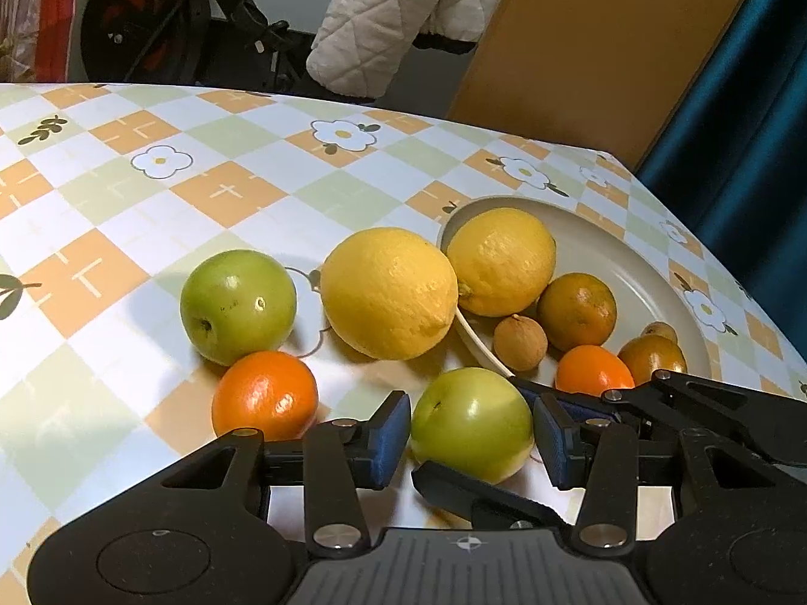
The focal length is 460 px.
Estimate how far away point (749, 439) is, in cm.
13.5
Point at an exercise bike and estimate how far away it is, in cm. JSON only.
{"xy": [149, 28], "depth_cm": 71.9}
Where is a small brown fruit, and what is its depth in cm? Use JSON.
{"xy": [518, 336], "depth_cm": 21.3}
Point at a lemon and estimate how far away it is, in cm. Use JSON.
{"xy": [388, 287], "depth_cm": 16.8}
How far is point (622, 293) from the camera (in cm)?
31.5
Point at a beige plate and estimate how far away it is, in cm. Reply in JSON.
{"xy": [647, 298], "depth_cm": 31.7}
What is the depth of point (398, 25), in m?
0.634
